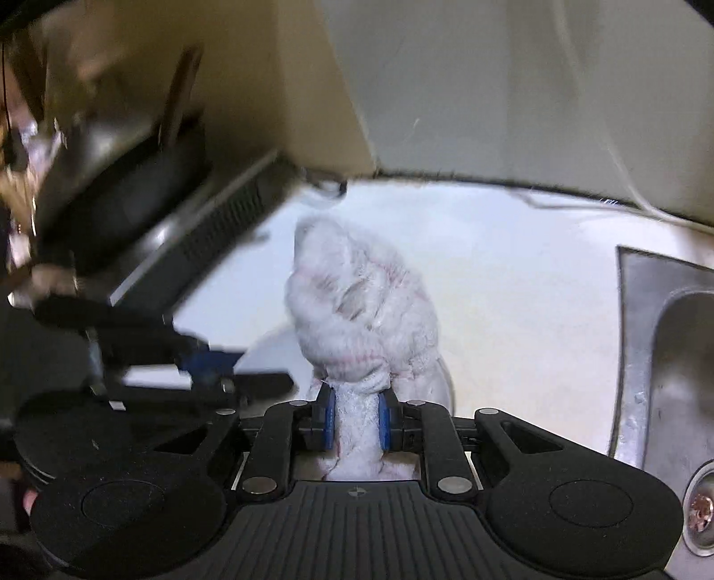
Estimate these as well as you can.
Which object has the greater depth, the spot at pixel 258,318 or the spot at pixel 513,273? The spot at pixel 258,318
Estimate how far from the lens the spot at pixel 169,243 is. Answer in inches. 12.7in
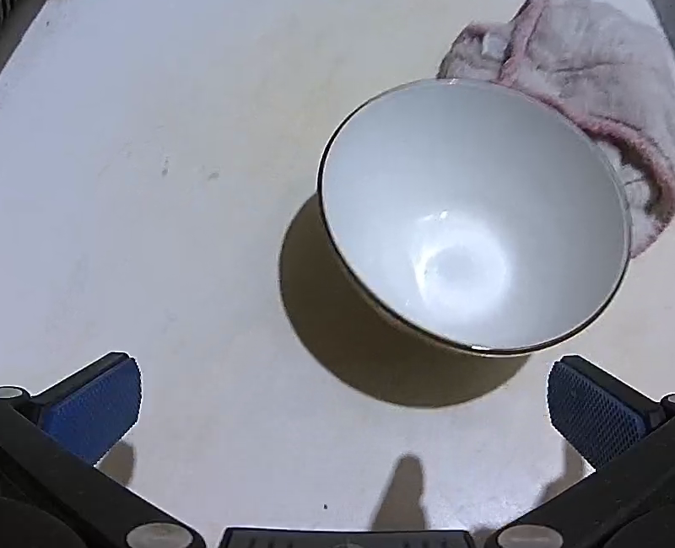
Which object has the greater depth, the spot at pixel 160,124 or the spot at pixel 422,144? The spot at pixel 160,124
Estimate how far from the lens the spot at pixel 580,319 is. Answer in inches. 8.4in
